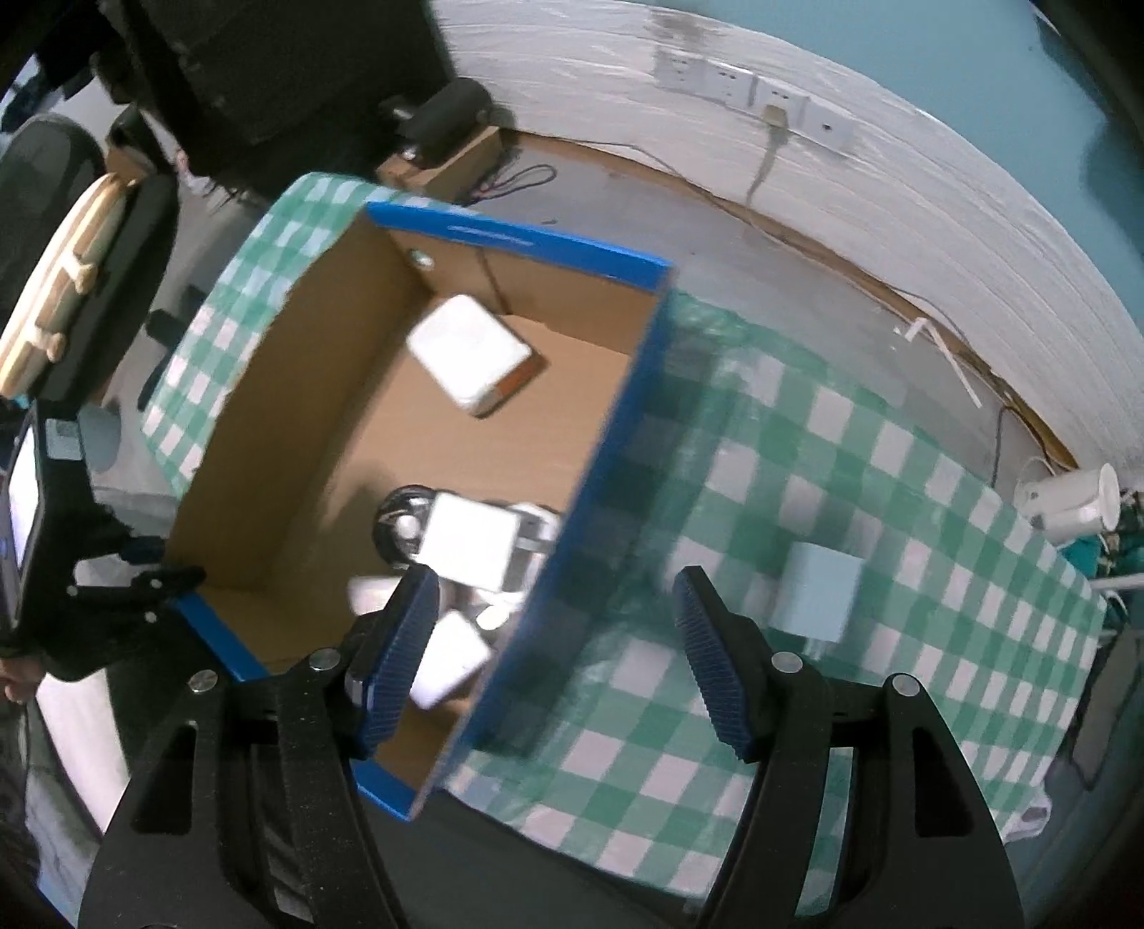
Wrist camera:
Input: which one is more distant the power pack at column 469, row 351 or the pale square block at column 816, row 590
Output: the power pack
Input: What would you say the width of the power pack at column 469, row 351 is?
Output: about 6.8cm
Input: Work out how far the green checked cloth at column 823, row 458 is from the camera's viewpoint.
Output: about 27.2cm
